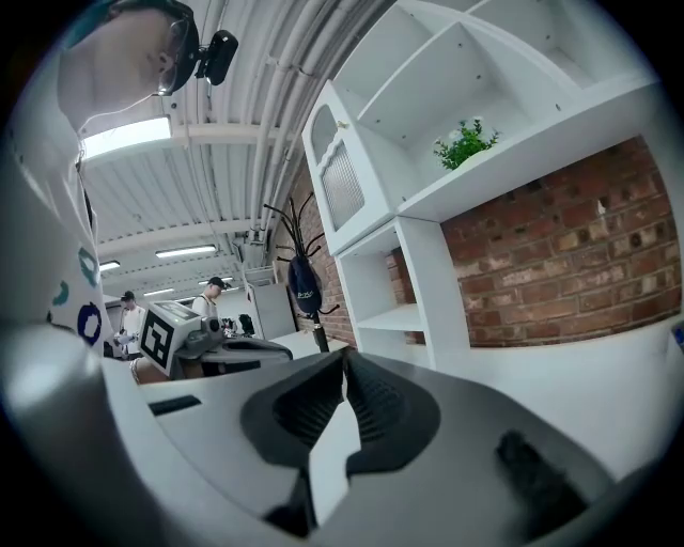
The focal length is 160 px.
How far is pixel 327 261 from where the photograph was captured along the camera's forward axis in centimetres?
130.2

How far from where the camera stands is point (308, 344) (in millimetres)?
1405

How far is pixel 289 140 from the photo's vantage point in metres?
1.244

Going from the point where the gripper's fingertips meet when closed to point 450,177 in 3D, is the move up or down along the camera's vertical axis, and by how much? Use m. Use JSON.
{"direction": "up", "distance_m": 0.214}

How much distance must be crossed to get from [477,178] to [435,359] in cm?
37.6

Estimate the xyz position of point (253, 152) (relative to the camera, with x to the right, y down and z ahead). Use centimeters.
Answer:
(-109.1, -144.4, 153.5)

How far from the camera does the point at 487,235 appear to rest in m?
0.399

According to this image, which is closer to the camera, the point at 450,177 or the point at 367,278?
the point at 450,177

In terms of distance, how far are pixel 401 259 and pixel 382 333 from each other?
33.7cm

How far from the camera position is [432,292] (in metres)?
0.342

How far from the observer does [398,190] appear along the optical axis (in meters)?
0.367

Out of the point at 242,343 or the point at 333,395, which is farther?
the point at 242,343

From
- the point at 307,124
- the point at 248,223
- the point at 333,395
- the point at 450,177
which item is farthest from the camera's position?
the point at 248,223

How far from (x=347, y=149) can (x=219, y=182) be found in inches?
95.32

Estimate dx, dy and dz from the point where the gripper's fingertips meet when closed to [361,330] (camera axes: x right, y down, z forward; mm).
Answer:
(68, 153, 433)

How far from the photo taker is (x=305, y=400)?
2.67 inches

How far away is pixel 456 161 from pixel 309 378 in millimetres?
518

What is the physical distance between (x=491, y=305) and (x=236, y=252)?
450.9 cm

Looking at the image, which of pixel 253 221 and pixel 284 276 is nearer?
pixel 253 221

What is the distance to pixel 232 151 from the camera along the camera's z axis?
55.02 inches

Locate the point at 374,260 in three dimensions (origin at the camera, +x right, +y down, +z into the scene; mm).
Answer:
(125, -46, 650)

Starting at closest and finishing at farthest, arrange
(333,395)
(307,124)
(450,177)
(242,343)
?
(333,395), (242,343), (450,177), (307,124)

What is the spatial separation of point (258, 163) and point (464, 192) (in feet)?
5.917

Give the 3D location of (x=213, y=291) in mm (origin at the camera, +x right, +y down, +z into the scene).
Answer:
(-1496, 226, 1540)

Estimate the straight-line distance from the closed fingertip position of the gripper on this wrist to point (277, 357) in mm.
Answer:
110

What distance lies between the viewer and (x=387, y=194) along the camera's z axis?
0.338m

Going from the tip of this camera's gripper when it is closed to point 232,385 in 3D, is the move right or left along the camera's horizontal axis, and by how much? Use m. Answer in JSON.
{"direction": "left", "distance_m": 0.039}
